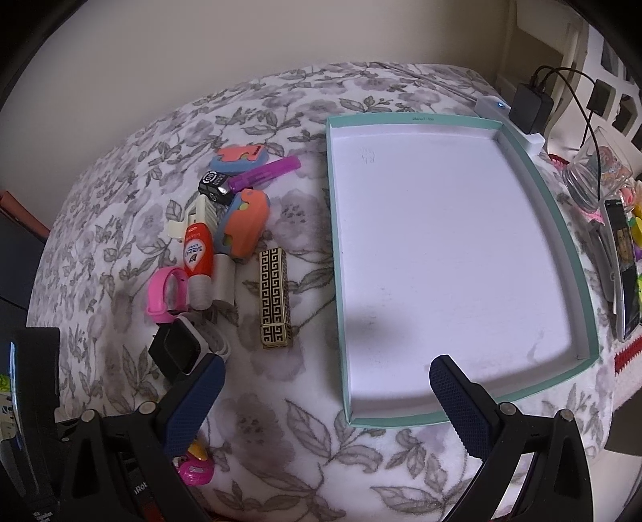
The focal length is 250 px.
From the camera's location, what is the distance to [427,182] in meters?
0.218

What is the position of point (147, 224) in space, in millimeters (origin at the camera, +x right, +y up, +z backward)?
(-247, 81, -271)

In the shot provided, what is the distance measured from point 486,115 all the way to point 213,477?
1.794 feet

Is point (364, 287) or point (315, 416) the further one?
point (364, 287)

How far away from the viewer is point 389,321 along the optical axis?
0.590 ft

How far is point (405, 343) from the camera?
17.2 cm

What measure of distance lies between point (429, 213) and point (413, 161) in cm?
7.1

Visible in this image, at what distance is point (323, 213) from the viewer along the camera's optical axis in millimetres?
226

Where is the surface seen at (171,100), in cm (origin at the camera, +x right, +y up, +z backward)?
(-38.2, 45.1, -39.4)

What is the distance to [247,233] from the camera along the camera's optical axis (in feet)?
0.683

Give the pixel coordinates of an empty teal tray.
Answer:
[558, 225]

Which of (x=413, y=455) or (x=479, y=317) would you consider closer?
(x=413, y=455)

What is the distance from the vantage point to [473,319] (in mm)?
168

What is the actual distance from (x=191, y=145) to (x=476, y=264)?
433mm

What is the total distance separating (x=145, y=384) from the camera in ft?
0.632

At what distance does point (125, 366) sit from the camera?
20.3 cm

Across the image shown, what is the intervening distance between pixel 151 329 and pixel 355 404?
0.217 meters
